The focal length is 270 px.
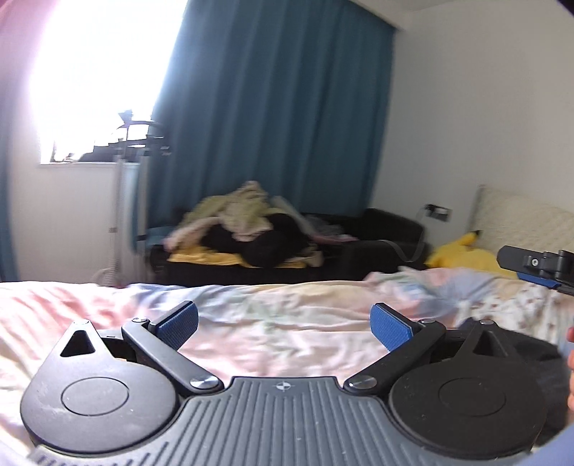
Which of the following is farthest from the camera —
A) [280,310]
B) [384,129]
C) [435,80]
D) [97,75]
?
[384,129]

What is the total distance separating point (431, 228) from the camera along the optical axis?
1.584m

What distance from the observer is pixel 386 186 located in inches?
77.31

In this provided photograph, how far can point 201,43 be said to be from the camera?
1208 mm

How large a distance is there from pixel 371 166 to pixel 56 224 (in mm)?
2303

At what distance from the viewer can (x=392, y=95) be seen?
183.4cm

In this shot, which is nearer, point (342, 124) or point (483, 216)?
point (483, 216)

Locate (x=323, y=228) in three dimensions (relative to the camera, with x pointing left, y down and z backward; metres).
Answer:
(-0.235, -0.077, -1.699)

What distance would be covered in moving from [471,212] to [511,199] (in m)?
0.306

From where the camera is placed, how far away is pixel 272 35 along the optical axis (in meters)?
1.351

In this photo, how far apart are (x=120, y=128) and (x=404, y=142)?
184.4cm

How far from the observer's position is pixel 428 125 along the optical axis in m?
1.571

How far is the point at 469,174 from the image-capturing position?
51.71 inches

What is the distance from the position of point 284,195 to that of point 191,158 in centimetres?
64.7

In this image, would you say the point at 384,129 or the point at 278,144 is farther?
the point at 384,129

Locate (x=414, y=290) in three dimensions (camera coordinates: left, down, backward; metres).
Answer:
(-0.362, 0.143, -0.692)

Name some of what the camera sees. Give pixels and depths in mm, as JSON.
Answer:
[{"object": "dark sofa", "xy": [377, 247], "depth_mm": 1302}, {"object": "bed", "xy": [251, 323], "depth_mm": 528}, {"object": "curtain", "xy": [273, 108], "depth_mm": 1531}]

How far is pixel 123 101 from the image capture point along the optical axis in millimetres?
1270
